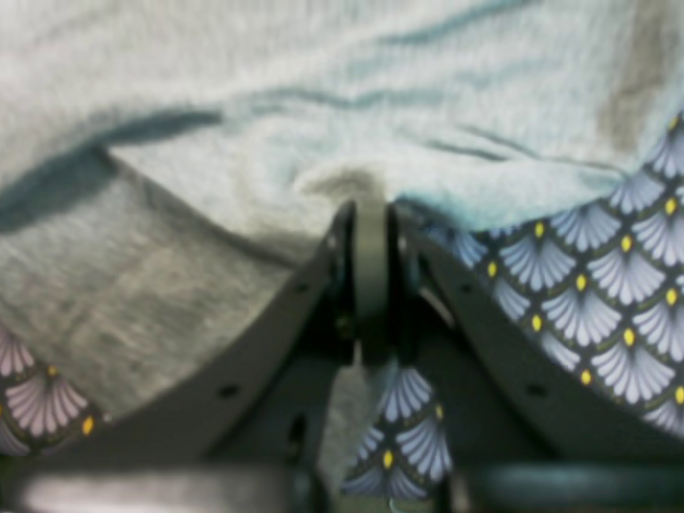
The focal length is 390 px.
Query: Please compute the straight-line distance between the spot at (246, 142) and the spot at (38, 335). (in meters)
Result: 0.111 metres.
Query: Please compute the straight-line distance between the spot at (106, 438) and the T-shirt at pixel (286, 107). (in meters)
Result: 0.150 metres.
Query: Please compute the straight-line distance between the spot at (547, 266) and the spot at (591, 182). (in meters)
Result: 0.040 metres.
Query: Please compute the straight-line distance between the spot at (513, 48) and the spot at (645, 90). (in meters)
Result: 0.063 metres.
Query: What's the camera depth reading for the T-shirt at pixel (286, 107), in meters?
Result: 0.174 metres.
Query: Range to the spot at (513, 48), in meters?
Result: 0.174 metres.
